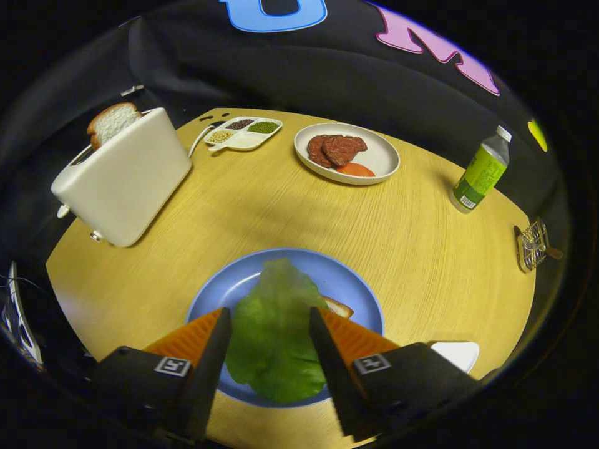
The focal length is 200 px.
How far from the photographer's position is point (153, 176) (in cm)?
23.8

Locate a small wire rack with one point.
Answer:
(533, 244)

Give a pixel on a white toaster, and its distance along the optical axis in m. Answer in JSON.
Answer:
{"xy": [123, 178], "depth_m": 0.185}

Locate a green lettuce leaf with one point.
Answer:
(273,340)

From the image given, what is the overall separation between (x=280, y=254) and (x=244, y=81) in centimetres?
62.8

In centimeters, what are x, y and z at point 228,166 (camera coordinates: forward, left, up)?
(34.9, 12.9, 12.6)

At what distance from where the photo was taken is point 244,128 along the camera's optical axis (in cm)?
40.6

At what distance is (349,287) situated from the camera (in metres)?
0.21

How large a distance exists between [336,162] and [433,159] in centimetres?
29.9

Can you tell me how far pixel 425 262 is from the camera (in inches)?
9.74

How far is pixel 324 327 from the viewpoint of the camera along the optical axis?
112 mm

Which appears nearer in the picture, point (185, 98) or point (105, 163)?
point (105, 163)

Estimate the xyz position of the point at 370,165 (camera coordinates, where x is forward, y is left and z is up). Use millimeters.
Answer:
(351, -134, 125)

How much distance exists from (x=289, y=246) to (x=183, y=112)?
33.68 inches

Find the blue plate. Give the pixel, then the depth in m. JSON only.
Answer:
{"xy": [217, 293], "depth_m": 0.198}

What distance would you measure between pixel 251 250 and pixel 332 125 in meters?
0.35

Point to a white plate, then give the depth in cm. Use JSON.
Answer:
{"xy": [379, 163], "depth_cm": 35.5}

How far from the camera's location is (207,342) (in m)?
0.09

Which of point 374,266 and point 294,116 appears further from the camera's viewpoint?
point 294,116

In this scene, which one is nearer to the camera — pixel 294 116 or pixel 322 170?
pixel 322 170

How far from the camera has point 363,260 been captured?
248 millimetres

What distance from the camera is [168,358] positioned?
5.6 centimetres

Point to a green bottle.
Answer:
(480, 171)
